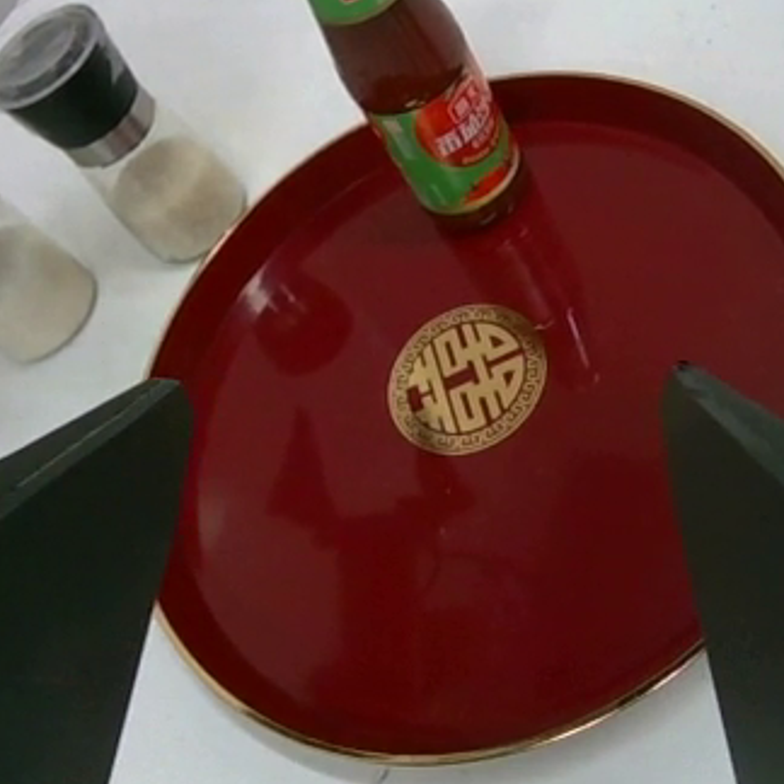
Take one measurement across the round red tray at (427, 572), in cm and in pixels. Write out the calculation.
Physical size ≈ 29.5 cm
Opposite edges: (276, 727), (678, 100)
Apparent size = √((678 - 276)² + (727 - 100)²) = 745 px
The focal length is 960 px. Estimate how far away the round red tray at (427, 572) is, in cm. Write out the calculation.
Distance from the camera = focal length · physical size / apparent size = 960 · 29.5 / 745 = 38.0 cm
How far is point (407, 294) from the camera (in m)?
0.438
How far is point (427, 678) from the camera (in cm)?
33.6
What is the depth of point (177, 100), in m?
0.605
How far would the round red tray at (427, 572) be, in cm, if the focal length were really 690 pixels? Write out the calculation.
Distance from the camera = focal length · physical size / apparent size = 690 · 29.5 / 745 = 27.3 cm
